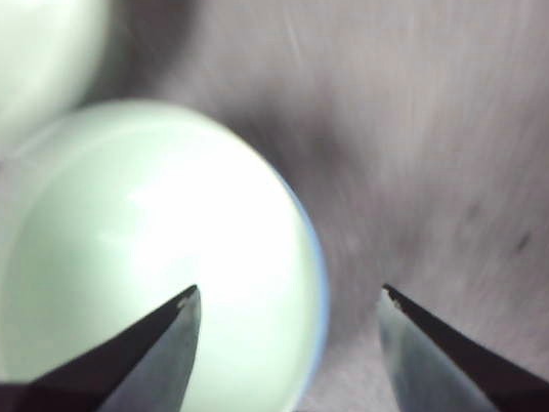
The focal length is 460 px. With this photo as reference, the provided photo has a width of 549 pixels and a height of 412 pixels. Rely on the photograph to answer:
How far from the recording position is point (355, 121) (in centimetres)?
22.2

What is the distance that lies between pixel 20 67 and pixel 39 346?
0.159 meters

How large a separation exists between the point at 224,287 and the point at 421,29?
0.507 feet

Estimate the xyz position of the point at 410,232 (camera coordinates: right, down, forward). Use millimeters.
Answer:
(63, 12, 212)

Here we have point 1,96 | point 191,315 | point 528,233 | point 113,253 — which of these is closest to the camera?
point 191,315

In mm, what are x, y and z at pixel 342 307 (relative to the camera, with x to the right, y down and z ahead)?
(32, 48, 217)

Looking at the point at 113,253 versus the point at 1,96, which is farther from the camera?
the point at 1,96

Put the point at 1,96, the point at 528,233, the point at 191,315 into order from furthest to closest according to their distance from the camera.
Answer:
1. the point at 1,96
2. the point at 528,233
3. the point at 191,315

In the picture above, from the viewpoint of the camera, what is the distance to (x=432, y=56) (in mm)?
215

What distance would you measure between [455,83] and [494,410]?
6.75 inches

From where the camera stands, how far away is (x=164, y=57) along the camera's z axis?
0.249 meters

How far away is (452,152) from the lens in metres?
0.210

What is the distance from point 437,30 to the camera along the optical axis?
0.705 ft

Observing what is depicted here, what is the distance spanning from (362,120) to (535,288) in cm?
10.8

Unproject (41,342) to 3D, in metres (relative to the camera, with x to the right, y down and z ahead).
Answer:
(-0.100, 0.059, 0.203)

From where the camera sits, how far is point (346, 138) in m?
0.223

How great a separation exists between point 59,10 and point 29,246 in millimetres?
135

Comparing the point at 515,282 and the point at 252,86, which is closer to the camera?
the point at 515,282

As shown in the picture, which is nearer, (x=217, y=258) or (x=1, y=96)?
(x=217, y=258)

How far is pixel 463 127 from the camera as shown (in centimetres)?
20.9

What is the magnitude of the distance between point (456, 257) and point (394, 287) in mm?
31

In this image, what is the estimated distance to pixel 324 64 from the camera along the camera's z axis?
0.228 meters

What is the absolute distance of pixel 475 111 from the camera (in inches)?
8.20
